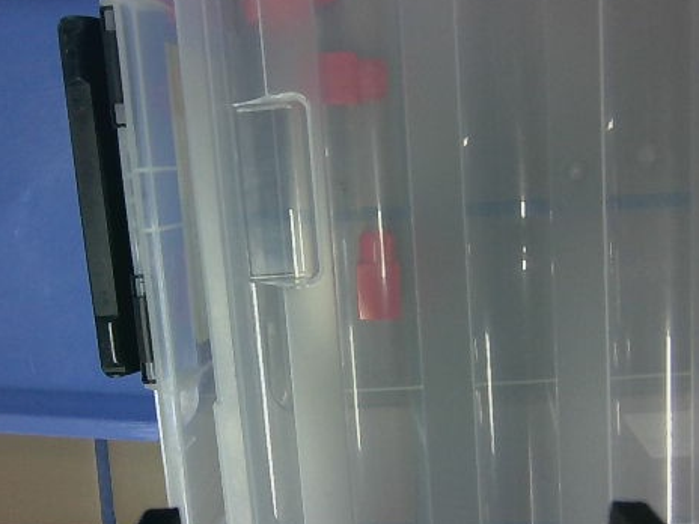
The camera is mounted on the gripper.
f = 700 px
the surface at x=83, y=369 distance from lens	50 centimeters
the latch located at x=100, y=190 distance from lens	34 centimeters
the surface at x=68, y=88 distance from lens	33 centimeters
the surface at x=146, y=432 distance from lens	48 centimeters
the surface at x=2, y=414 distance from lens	49 centimeters
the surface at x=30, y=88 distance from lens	48 centimeters
